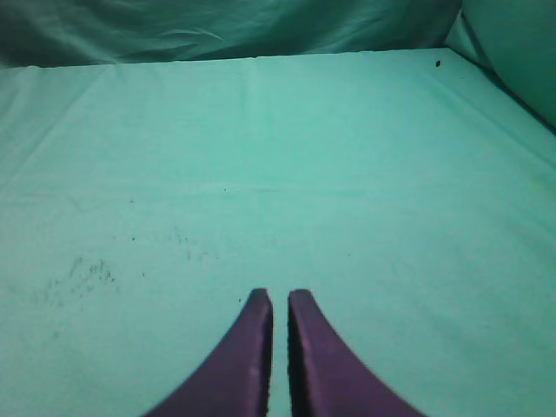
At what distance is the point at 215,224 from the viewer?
0.360 metres

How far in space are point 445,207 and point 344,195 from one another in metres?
0.085

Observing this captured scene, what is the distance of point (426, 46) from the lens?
68.7 cm

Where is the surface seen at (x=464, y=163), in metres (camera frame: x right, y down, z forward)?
(0.179, -0.028, 0.415)

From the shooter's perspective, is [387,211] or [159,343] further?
[387,211]

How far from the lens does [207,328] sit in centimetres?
27.8

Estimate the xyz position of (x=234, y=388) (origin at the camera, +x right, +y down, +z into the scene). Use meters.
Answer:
(-0.007, 0.032, 0.070)

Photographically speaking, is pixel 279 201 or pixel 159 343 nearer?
pixel 159 343

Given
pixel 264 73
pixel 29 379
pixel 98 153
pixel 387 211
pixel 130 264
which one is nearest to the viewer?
pixel 29 379

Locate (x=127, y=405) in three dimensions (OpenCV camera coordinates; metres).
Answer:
(-0.085, 0.118, 0.240)

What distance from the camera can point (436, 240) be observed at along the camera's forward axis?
33.3 cm

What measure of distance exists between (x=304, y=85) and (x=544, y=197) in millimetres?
325

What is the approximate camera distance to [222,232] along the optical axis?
0.352m

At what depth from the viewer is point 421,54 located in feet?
2.111

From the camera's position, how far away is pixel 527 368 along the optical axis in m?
0.246

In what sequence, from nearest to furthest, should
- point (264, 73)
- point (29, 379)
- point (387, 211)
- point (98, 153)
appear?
point (29, 379), point (387, 211), point (98, 153), point (264, 73)

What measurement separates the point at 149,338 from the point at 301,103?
1.156 ft

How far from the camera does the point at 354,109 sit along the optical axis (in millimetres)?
519

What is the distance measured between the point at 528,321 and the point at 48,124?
53.1cm

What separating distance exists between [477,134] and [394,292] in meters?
0.247

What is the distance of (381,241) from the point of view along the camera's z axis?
0.334m

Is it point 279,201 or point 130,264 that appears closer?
point 130,264
